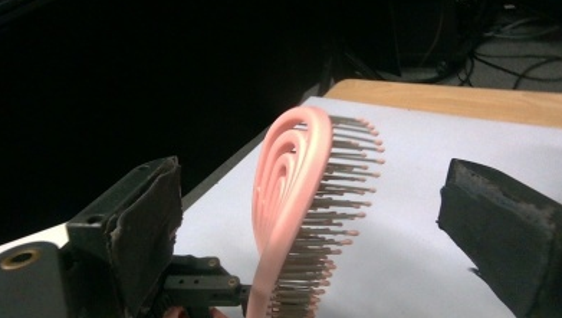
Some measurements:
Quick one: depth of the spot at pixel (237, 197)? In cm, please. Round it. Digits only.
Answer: 46
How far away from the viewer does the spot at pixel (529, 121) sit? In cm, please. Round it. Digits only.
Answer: 39
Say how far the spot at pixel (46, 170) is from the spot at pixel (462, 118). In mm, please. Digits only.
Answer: 1014
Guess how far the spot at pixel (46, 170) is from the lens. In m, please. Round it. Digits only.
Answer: 0.87
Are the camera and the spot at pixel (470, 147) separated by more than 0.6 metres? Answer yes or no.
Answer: No.
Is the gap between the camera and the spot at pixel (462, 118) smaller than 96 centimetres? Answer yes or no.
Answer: Yes.
